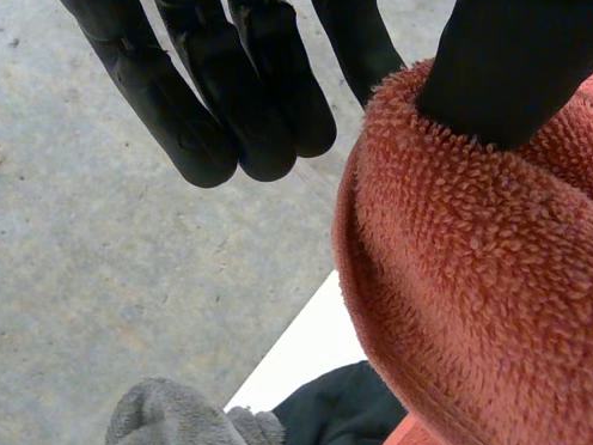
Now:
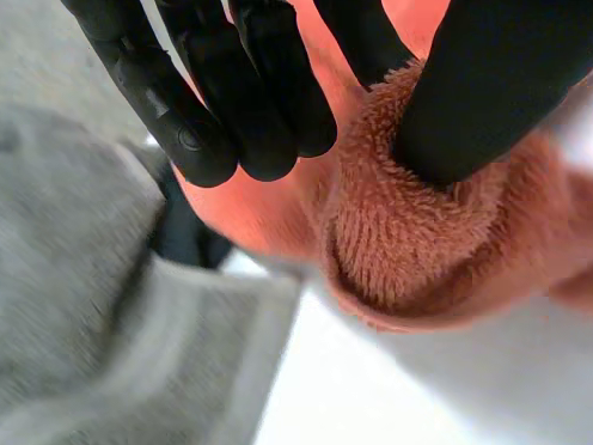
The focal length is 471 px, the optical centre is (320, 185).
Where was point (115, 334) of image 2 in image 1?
out of view
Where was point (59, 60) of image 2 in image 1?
[193, 295]
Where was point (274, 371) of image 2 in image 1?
out of view
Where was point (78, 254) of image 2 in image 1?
out of view
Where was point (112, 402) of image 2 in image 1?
out of view
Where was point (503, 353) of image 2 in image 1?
out of view
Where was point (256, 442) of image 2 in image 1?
out of view
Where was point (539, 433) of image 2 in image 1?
out of view
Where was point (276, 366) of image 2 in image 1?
out of view
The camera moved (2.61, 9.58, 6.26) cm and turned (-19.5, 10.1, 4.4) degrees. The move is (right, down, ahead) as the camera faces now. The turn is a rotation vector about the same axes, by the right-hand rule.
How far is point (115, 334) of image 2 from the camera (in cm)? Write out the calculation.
Same point in image 1: out of view, so can't triangulate
Estimated depth: about 23.8 cm
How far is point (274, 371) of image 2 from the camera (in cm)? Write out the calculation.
Same point in image 1: out of view, so can't triangulate
Estimated depth: about 18.2 cm
